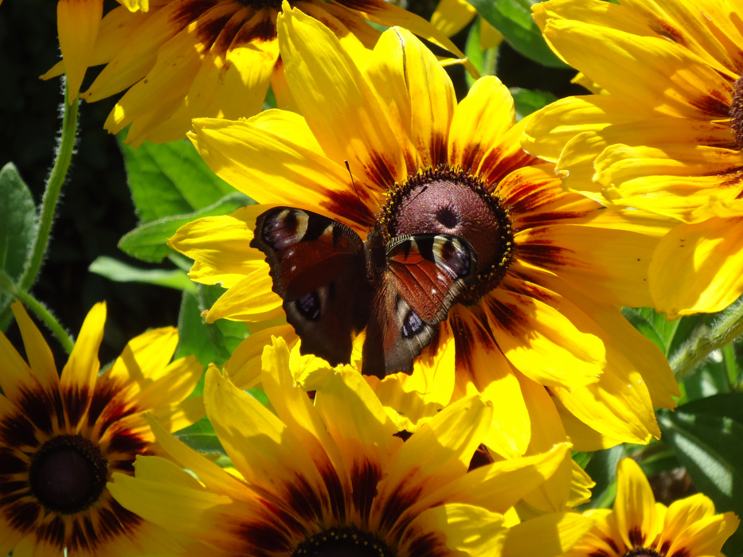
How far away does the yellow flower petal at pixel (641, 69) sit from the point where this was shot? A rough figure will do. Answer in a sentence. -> It's 259 millimeters away.
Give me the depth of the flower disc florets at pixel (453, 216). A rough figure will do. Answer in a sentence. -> The depth is 280 millimeters.
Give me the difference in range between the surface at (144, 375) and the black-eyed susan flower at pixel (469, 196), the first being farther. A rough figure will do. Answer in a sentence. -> That's about 47 millimeters.
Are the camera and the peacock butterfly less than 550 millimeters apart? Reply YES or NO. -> YES
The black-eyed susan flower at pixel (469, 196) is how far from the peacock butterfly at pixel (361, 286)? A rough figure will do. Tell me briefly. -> approx 31 millimeters
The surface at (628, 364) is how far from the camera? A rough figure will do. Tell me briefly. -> Depth: 268 millimeters.
